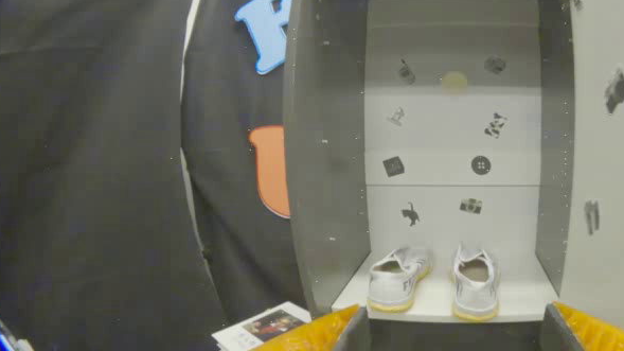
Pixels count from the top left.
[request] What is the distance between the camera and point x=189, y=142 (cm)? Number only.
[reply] 110.3
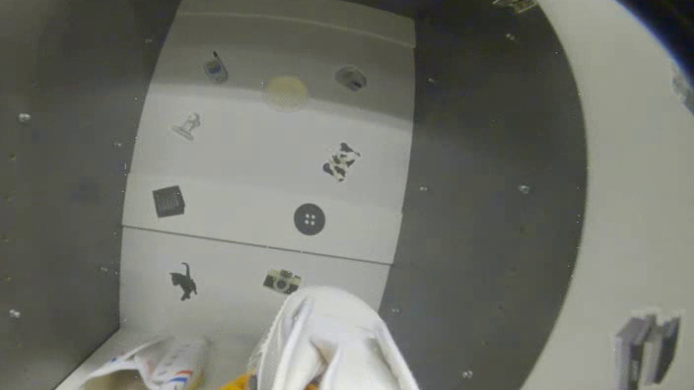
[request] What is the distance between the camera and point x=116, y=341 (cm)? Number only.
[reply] 27.7
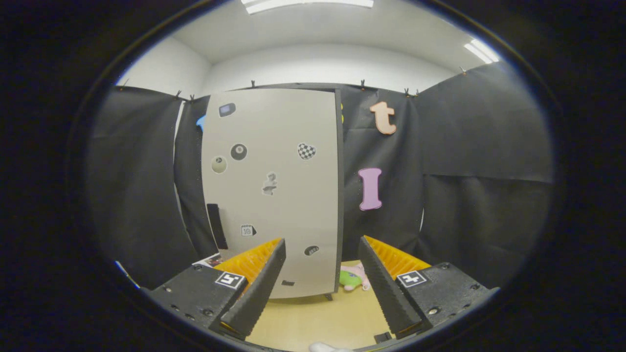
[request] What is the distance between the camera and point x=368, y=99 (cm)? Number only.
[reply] 101.8
